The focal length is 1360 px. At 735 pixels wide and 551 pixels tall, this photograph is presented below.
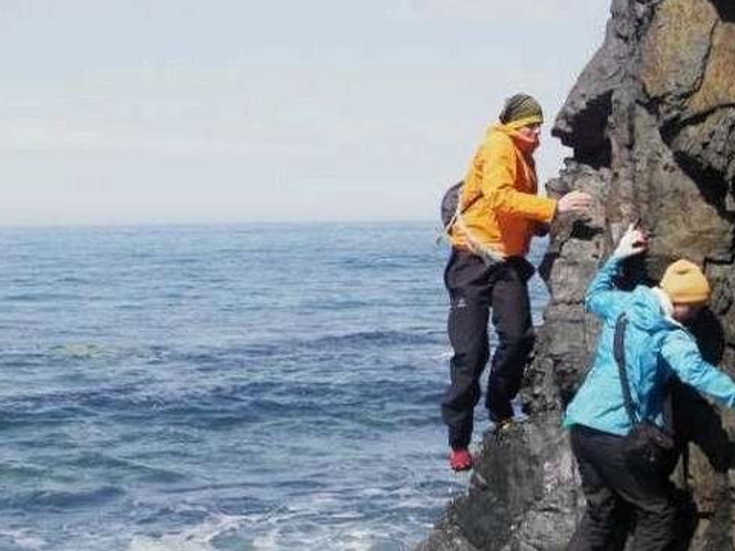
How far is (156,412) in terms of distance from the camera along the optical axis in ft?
97.2

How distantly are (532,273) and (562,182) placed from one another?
88 centimetres

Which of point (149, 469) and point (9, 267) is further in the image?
point (9, 267)

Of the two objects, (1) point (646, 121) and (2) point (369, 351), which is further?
(2) point (369, 351)

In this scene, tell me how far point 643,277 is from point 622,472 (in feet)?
5.43

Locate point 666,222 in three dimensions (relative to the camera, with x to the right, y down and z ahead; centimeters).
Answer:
(234, -42, 1052)

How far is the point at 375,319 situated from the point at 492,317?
108ft

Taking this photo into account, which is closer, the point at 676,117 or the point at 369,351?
the point at 676,117

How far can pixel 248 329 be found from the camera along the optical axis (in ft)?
142

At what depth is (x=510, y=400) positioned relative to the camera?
12077mm

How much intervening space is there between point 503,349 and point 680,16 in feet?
10.6

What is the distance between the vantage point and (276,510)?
71.4 feet

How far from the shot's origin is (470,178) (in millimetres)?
11697

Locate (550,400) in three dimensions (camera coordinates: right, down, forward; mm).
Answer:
(1550, 1056, 11397)

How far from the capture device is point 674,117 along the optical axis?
33.8 ft

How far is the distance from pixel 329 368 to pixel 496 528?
74.8 feet

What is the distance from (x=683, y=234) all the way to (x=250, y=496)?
13710mm

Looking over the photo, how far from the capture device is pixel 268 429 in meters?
27.8

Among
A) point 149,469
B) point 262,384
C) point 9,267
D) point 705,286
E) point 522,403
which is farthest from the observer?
point 9,267

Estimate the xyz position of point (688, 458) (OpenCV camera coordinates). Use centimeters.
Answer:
(251, 143, 1037)

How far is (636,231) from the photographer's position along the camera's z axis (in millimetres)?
10449

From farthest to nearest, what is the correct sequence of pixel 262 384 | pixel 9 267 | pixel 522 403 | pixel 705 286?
pixel 9 267 → pixel 262 384 → pixel 522 403 → pixel 705 286

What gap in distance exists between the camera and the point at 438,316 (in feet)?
152
